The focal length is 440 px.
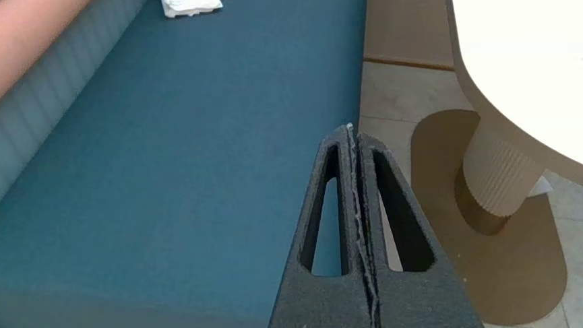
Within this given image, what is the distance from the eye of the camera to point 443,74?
163.3 cm

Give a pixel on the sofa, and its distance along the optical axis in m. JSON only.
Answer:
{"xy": [180, 135], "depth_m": 0.745}

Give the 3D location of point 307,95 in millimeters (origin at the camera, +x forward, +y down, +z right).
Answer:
(819, -128, 30)

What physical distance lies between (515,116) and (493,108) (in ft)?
0.06

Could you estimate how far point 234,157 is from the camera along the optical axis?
715mm

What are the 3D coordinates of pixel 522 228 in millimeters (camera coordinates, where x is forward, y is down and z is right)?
(1115, 168, 600)

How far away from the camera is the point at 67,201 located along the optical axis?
2.146 feet

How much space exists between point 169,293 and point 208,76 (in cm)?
43.7

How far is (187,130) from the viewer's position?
752mm

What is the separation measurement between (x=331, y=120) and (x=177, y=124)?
0.875 ft

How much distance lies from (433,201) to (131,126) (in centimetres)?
79.4

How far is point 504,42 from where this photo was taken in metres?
0.43

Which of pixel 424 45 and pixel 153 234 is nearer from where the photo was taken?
pixel 153 234

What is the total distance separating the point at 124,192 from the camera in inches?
26.28

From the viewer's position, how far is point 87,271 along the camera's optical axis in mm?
586

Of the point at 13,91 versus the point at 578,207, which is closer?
the point at 13,91

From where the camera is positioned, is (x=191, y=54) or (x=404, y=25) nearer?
(x=191, y=54)

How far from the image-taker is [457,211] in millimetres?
1149
